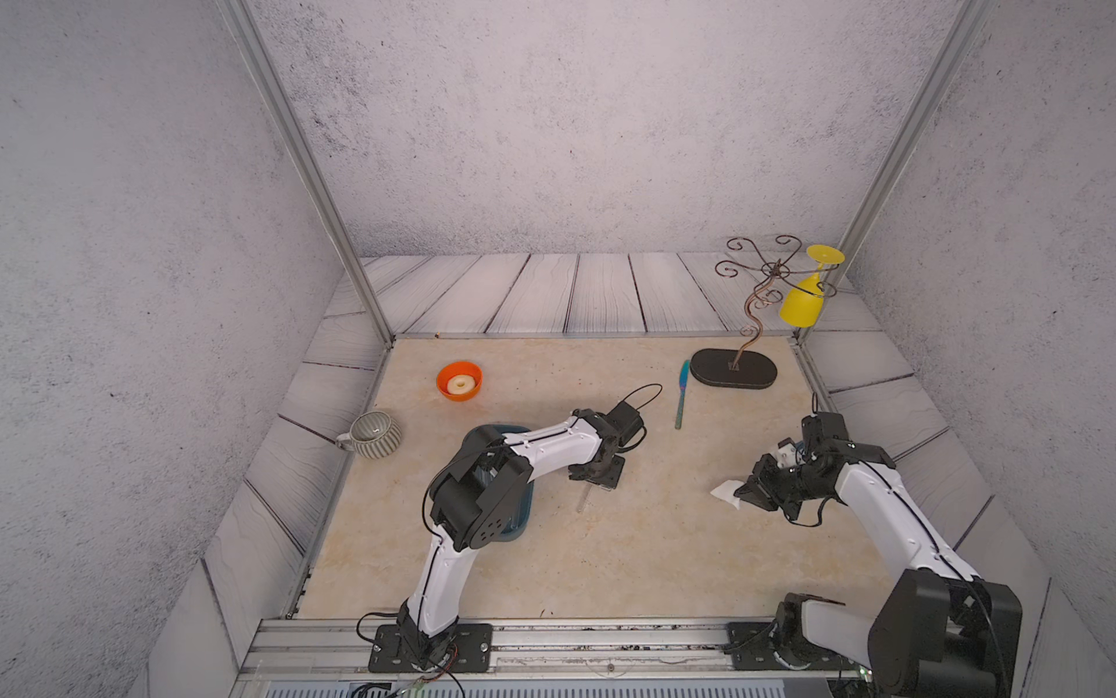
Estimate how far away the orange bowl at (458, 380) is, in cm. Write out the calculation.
Opposite edges: (438, 370), (479, 390)
Actual size: about 11.6 cm
Size in pixels = sqrt((479 - 438)^2 + (390 - 370)^2) = 46 px
Focal length: about 440 px
Distance = focal length * actual size / size in pixels = 440 * 11.6 / 46 = 111.0 cm
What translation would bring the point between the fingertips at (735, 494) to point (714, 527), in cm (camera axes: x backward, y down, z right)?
-5.8, 8.4, -2.1
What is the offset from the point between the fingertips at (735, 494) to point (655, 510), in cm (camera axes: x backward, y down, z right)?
-8.0, 5.7, -13.4
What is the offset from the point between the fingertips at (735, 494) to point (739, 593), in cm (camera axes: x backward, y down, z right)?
1.8, 17.7, 0.1
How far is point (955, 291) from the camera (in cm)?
77.4
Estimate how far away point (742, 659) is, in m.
0.73
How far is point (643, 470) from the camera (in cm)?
96.8
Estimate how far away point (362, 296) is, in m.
1.13
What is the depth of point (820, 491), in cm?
67.3
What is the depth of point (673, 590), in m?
0.81
